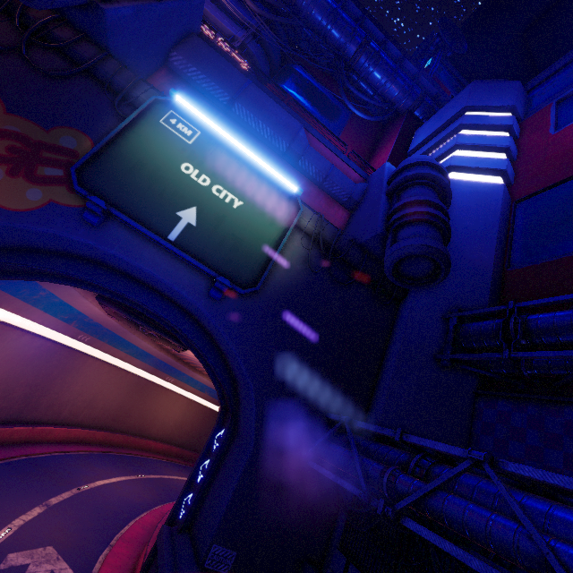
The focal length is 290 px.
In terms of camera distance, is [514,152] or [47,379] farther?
[47,379]

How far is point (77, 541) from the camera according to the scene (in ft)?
51.0

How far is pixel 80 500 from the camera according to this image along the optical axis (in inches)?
765

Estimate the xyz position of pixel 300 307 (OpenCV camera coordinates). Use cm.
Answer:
(63, 96, 1310)

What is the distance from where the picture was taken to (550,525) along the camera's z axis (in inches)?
225

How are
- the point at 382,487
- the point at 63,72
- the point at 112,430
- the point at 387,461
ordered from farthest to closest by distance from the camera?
the point at 112,430
the point at 63,72
the point at 387,461
the point at 382,487

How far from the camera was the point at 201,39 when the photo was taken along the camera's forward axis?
637 inches

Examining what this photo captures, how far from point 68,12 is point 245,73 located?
926cm

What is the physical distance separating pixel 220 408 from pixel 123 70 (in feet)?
52.6

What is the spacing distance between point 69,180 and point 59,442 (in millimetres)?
27636

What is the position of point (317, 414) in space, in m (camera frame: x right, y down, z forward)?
(1.32, 5.48, 12.21)

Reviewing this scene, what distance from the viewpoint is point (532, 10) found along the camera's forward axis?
40.1 metres

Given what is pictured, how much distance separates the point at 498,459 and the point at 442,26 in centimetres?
4997

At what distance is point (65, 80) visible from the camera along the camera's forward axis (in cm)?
1109

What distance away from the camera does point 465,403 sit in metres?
12.1

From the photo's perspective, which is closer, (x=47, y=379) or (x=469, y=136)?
(x=469, y=136)

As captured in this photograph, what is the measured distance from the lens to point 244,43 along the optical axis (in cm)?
2847

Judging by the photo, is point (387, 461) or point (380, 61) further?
point (380, 61)

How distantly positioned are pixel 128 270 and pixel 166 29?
1200 centimetres

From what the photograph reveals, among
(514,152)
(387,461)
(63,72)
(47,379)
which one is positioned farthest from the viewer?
(47,379)

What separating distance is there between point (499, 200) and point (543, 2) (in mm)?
45637

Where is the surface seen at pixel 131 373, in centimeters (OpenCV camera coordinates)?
(-1794, 1008, 3309)

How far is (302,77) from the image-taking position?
32.7 metres
